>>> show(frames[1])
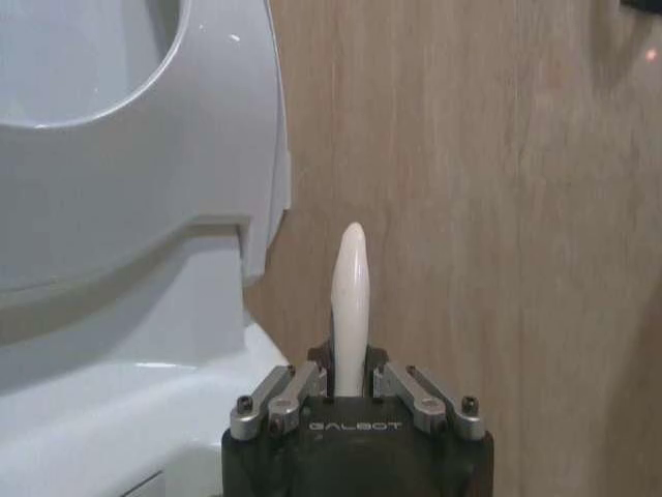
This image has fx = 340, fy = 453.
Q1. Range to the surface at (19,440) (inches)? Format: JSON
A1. {"value_in": 7}

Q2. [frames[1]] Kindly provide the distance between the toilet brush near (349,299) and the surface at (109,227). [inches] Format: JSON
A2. {"value_in": 6}

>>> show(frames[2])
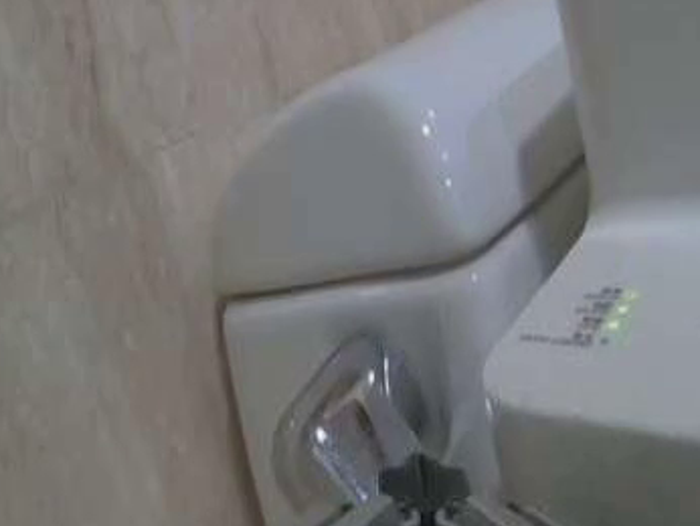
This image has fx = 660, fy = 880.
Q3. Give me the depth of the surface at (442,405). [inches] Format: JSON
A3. {"value_in": 11}

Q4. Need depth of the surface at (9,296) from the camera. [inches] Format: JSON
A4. {"value_in": 14}

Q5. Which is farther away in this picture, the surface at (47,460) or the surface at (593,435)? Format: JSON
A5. {"value": "surface at (47,460)"}

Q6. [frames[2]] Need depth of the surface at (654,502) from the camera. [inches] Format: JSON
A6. {"value_in": 6}

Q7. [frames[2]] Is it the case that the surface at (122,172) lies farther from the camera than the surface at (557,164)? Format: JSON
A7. {"value": true}

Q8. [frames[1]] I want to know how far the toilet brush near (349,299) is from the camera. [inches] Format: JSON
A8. {"value_in": 7}

